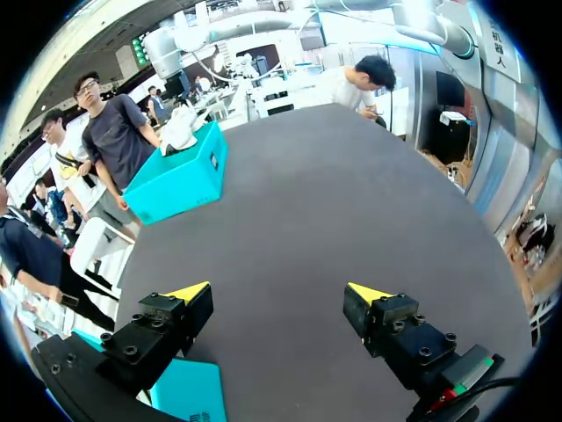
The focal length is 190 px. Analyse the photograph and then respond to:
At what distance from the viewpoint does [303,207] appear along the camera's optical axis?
409 millimetres

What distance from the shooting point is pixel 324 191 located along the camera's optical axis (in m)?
0.430

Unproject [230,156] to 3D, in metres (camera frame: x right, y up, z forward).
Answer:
(-0.191, 0.231, 0.684)

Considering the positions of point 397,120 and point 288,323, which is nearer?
point 288,323

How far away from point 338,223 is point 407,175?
0.854 feet

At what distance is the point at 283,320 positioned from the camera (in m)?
0.256

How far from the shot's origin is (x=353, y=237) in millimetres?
327

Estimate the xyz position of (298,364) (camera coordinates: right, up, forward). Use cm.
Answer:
(2.7, -21.4, 20.3)

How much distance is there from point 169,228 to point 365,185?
54.0 centimetres

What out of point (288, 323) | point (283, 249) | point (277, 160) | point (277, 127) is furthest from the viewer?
point (277, 127)

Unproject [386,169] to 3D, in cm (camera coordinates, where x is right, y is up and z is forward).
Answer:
(29.2, 12.5, 43.4)

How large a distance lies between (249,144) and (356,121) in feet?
1.528

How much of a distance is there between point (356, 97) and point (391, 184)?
95.0 centimetres

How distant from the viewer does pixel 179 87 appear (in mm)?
449

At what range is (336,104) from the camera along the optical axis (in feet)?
2.954

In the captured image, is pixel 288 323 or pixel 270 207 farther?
pixel 270 207

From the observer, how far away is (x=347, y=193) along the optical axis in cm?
40.7

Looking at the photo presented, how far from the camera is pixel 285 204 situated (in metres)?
0.428

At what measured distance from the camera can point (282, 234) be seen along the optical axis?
372 mm

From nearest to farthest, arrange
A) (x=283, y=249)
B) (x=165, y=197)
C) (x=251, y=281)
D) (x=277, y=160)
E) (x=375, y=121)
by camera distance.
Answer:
(x=251, y=281) < (x=283, y=249) < (x=165, y=197) < (x=277, y=160) < (x=375, y=121)

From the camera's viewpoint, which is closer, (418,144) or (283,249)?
(283,249)

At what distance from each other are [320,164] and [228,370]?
0.527 meters

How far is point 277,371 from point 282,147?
635mm
